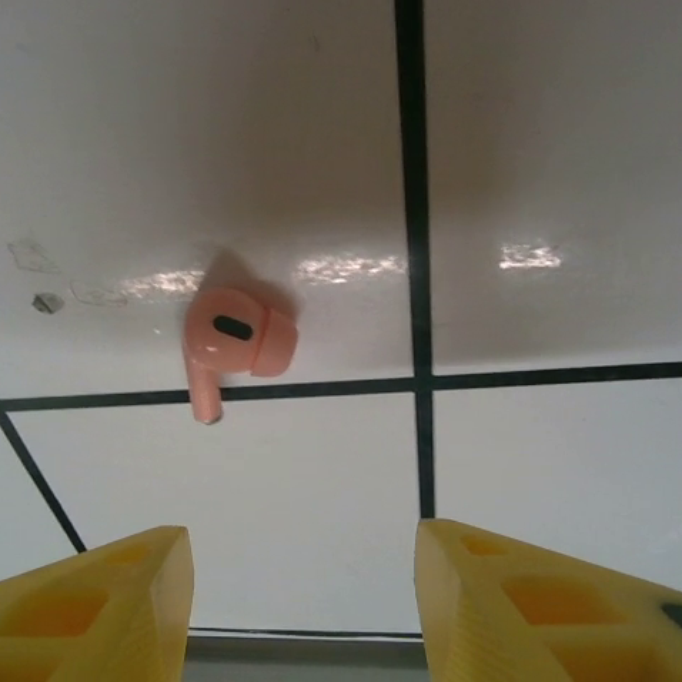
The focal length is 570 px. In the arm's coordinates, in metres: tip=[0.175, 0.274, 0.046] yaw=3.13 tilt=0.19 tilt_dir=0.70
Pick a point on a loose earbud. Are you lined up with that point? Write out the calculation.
Loose earbud: pixel (233, 337)
Spot straight below the gripper: (323, 410)
Gap right in the picture ≈ -0.015 m
Gap up in the picture ≈ 0.025 m
Picture right, in the arm's axes = (cos(yaw), sin(yaw)) = (cos(3.13), sin(3.13)) = (-1.000, 0.012)
Picture up, in the arm's axes = (-sin(yaw), cos(yaw)) = (-0.012, -1.000)
Move = gap right × picture right + gap up × picture up = -0.015 × (-1.000, 0.012) + 0.025 × (-0.012, -1.000) = (0.015, -0.025) m
Target = tip + move = (0.175, 0.274) + (0.015, -0.025) = (0.190, 0.249) m
Distance to move = √(0.015² + (-0.025)²) = 0.029 m
Lined up (within 0.02 m)? 0.029 ≥ 0.02, so no
